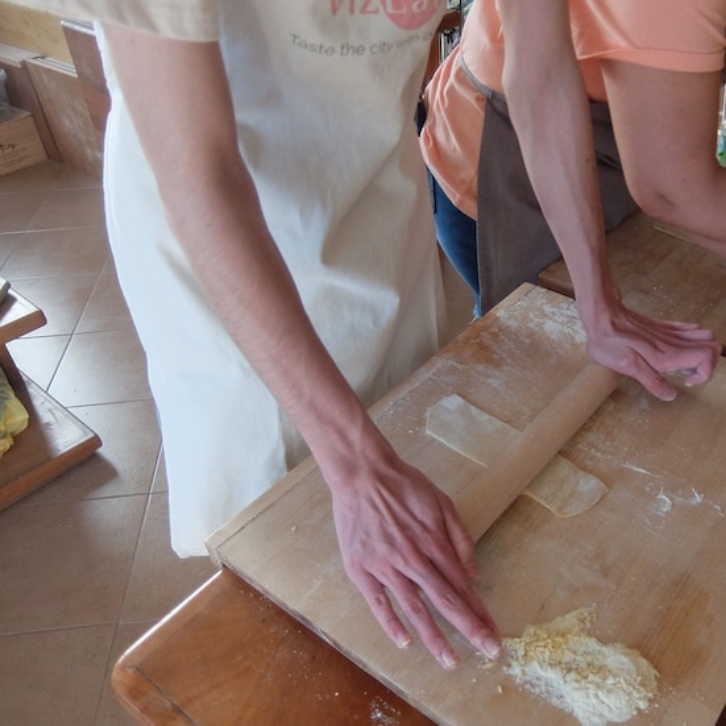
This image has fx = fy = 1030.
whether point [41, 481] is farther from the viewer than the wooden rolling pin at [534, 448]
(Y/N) Y
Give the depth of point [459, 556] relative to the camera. It's roughly 92 cm from the lens.
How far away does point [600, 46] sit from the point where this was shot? Its depth is about 118 cm.
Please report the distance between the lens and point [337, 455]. The depth is 93 cm.
